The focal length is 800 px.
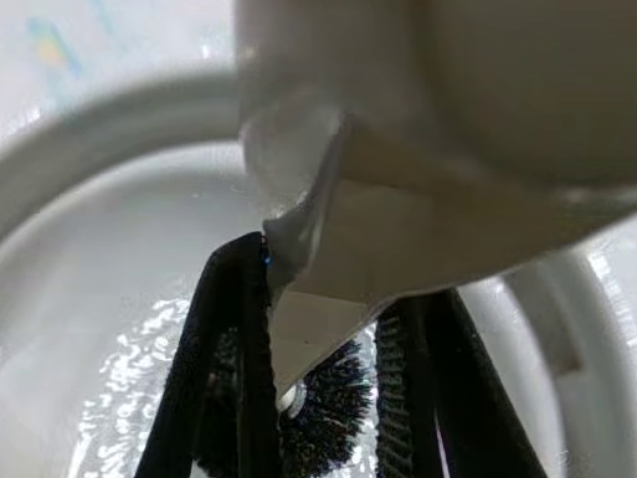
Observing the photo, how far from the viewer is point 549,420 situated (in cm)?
35.7

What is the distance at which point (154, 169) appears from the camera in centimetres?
35.5

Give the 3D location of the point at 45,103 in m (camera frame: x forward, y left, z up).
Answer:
(0.291, 0.101, 0.050)

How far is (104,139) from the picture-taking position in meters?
0.325

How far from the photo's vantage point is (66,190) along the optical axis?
0.338 m

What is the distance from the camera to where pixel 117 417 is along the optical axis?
408 millimetres

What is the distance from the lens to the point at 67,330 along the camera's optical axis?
380mm

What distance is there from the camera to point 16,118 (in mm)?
288

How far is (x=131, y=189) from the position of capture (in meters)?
0.358

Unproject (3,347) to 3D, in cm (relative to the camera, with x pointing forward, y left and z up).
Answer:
(35.2, 14.6, -4.9)

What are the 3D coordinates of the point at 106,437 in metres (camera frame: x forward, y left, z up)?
(0.403, 0.112, -0.104)

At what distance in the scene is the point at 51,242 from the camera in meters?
0.350
